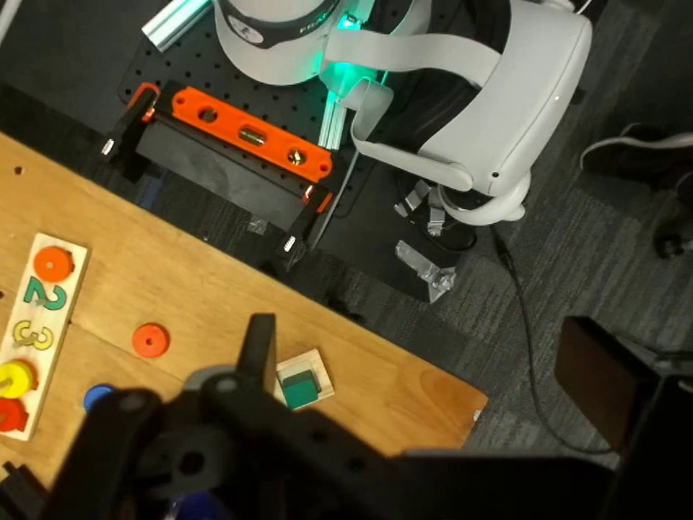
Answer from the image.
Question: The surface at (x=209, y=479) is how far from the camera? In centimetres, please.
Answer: 11.4 centimetres

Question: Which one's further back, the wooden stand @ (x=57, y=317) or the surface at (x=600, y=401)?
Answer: the wooden stand @ (x=57, y=317)

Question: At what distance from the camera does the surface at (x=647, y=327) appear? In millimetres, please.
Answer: 1542 millimetres

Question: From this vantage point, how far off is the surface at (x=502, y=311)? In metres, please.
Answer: 1.504 metres

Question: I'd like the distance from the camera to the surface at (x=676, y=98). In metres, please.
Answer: 1.511 metres

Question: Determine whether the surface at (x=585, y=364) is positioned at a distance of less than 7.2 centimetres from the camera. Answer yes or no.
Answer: no

